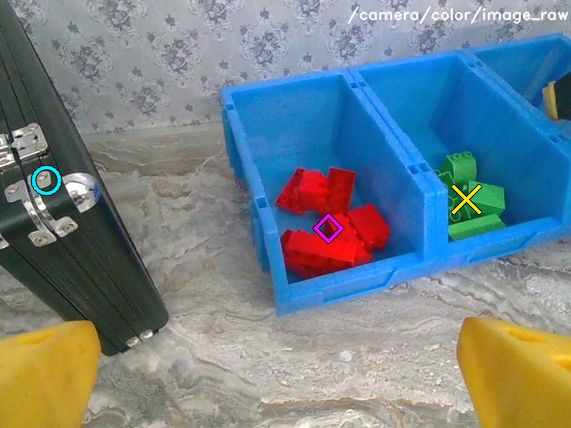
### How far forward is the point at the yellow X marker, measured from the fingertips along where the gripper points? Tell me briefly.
Around 30.8 centimeters forward.

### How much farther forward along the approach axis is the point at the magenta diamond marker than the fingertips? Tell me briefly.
27.9 centimeters along the approach axis.

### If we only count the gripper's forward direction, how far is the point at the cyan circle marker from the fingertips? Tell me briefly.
11.0 centimeters more.

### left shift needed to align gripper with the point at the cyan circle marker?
Yes.

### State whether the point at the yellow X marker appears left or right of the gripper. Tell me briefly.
Right, judging by the image.

